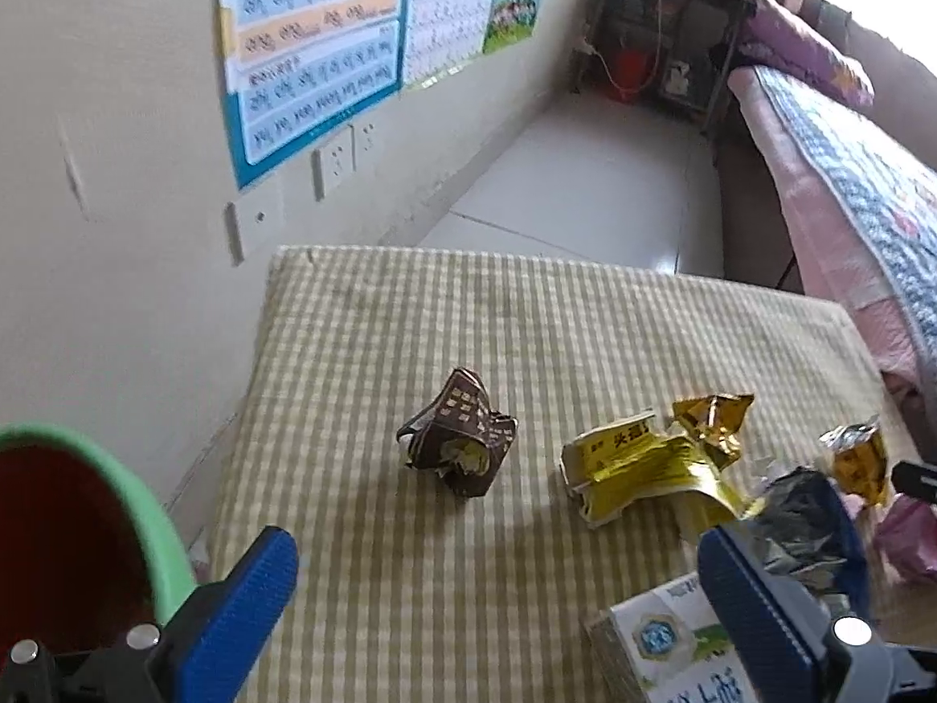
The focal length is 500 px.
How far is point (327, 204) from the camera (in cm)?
69.0
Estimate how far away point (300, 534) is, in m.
0.227
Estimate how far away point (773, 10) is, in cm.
130.4
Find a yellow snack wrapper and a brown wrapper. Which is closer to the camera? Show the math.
Yellow snack wrapper: at (857, 449), depth ≈ 28.6 cm
Brown wrapper: at (460, 439), depth ≈ 23.4 cm
Depths: 23.4 < 28.6
Closer: brown wrapper
